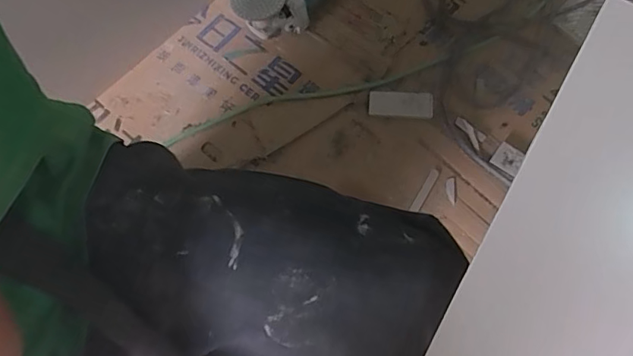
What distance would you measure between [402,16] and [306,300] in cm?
55.2

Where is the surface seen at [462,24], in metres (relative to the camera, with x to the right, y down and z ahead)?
(0.226, -0.238, 0.701)

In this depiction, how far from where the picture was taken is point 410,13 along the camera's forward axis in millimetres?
726

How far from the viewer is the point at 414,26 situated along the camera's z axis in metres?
0.721

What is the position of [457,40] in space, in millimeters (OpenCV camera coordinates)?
(218, -212, 699)

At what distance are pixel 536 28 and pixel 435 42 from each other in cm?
15.7

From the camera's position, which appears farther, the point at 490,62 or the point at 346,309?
the point at 490,62

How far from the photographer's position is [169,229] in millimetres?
346

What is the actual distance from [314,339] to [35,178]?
0.225 metres

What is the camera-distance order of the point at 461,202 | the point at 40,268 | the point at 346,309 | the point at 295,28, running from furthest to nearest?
1. the point at 295,28
2. the point at 461,202
3. the point at 40,268
4. the point at 346,309

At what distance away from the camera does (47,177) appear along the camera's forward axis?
1.199 ft

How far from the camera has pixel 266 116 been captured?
2.346ft

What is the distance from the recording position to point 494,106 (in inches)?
26.61

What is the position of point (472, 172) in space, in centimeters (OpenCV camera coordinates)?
(22.1, -0.7, 65.2)

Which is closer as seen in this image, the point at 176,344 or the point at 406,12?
the point at 176,344

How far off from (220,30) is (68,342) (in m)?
0.522

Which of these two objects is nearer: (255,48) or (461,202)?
(461,202)

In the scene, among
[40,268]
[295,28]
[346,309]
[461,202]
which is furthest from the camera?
[295,28]

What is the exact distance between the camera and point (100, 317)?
0.366m

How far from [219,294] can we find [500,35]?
583mm

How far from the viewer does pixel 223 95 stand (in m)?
0.734

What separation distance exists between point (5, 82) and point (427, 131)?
528 millimetres

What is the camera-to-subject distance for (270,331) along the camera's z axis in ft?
1.049
